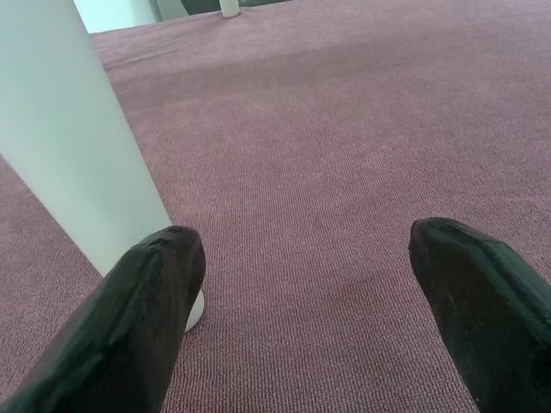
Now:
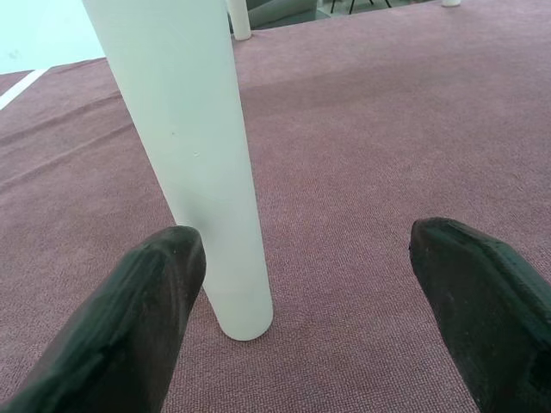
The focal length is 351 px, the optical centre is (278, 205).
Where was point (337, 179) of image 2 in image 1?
[281, 164]
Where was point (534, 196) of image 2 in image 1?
[498, 191]
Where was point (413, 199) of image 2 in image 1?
[358, 189]
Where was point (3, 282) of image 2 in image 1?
out of view
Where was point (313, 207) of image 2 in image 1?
[246, 195]
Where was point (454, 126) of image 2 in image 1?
[425, 110]
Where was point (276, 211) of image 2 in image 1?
[205, 198]
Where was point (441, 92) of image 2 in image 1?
[421, 72]
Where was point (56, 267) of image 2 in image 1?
out of view
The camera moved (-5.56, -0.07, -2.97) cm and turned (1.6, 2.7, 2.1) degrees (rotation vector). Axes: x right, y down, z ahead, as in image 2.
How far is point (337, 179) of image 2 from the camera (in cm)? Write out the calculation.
Match in image 1: (281, 164)
Lens distortion: small
With the camera's turn undone = (281, 164) rotated by (-1.6, -2.7, -2.1) degrees = (263, 174)
Shift in x = 263 − 337 = -74 px
Pixels from centre = 263 − 278 = -15 px
Depth = (focal length × move right − pixels from centre × move ahead) ÷ shift = (351 × (-5.56) − (-15) × (-2.97)) ÷ (-74) = (-1951.56 − 44.55) ÷ (-74) = -1996.11 ÷ (-74) = 27.0 cm
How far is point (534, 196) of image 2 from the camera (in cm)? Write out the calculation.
Match in image 1: (498, 191)
Lens distortion: small
With the camera's turn undone = (498, 191) rotated by (-1.6, -2.7, -2.1) degrees = (475, 194)
Shift in x = 475 − 534 = -59 px
Pixels from centre = 475 − 278 = 197 px
Depth = (focal length × move right − pixels from centre × move ahead) ÷ shift = (351 × (-5.56) − 197 × (-2.97)) ÷ (-59) = (-1951.56 − (-585.09)) ÷ (-59) = -1366.47 ÷ (-59) = 23.2 cm
